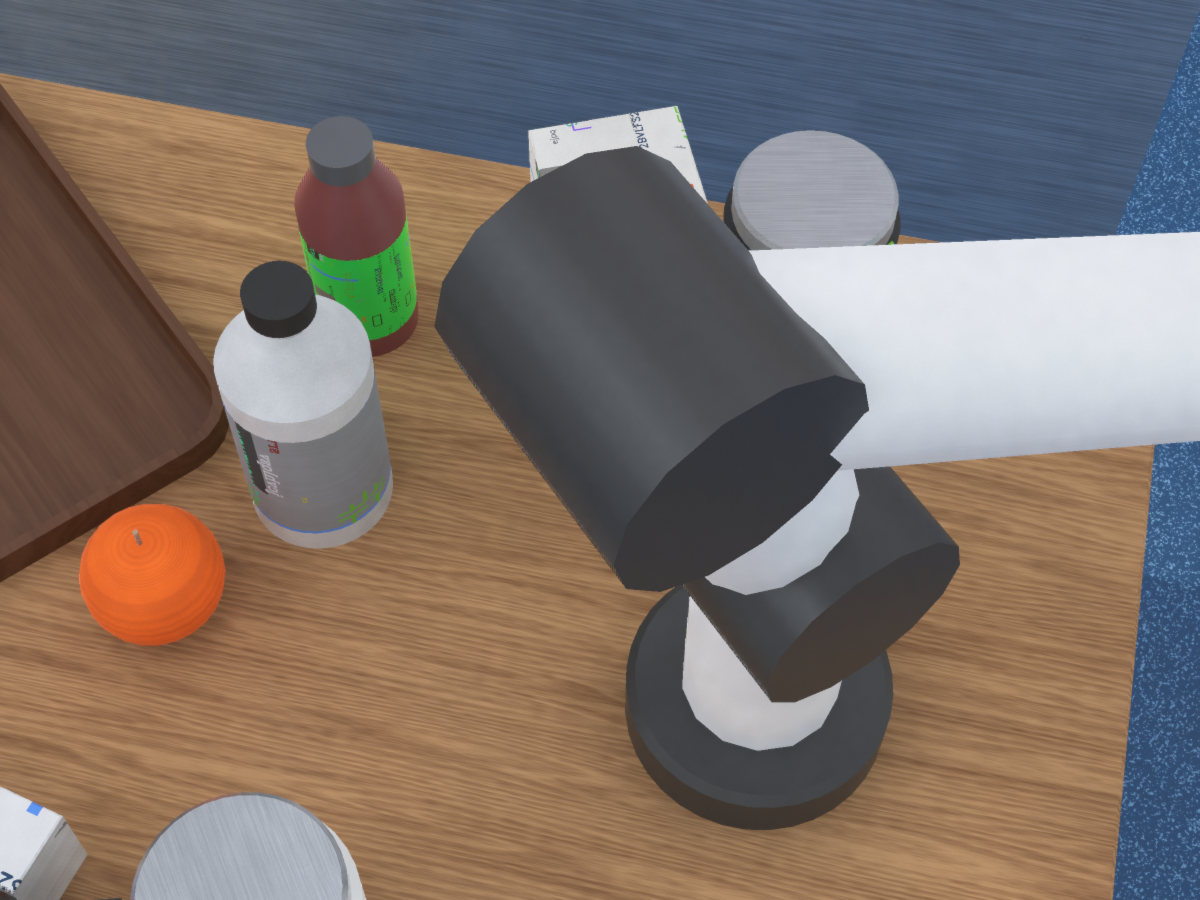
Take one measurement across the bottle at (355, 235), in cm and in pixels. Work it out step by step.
Actual size ~ 5.0 cm
Edges: (302, 246), (407, 226)
Apparent size = sqrt((407 - 302)**2 + (246 - 226)**2) = 107 px
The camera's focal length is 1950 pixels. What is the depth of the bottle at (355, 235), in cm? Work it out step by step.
Depth = focal length * actual size / apparent size = 1950 * 5.0 / 107 = 91.1 cm
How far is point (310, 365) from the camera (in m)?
0.817
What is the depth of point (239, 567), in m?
0.916
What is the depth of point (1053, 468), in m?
0.946
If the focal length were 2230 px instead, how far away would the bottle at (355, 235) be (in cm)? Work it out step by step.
Depth = focal length * actual size / apparent size = 2230 * 5.0 / 107 = 104.2 cm
